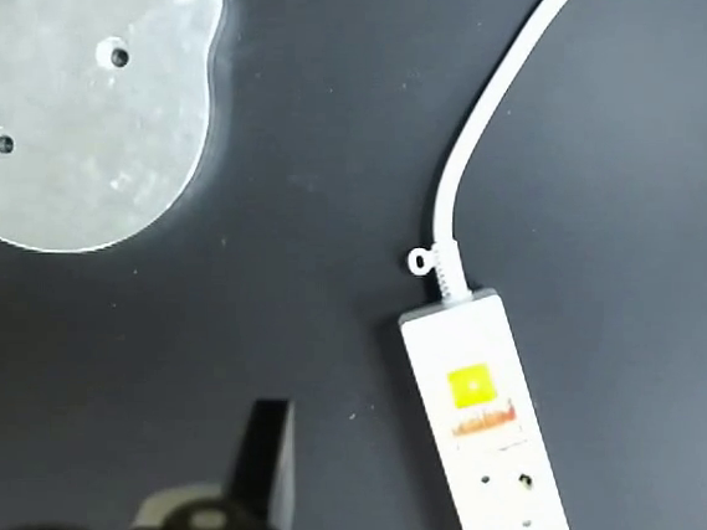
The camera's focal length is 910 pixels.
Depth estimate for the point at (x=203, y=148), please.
It's 17.9 in away.
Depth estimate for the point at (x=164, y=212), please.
It's 17.9 in away.
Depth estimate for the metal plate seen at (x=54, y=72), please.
It's 17.2 in away.
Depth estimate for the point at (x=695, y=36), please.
It's 17.6 in away.
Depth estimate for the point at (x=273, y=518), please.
It's 5.0 in away.
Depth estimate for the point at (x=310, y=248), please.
It's 18.1 in away.
